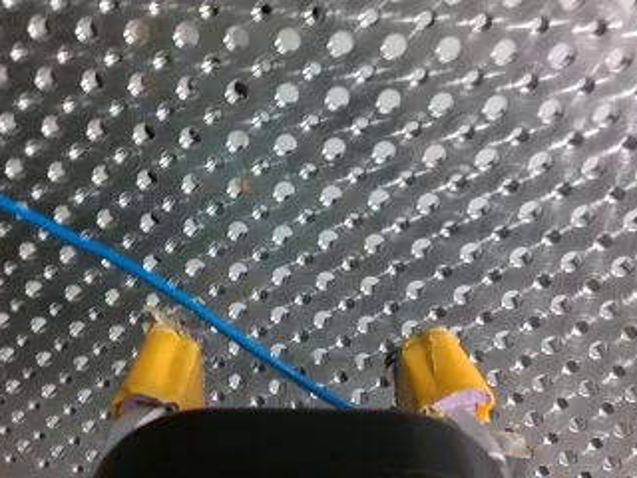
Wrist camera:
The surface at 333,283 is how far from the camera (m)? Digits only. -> 0.266
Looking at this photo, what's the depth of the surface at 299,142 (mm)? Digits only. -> 244
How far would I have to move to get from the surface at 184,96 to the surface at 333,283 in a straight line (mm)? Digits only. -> 101
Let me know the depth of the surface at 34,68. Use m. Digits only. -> 0.244
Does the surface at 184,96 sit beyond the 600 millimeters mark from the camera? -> no
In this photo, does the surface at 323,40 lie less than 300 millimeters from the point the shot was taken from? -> yes
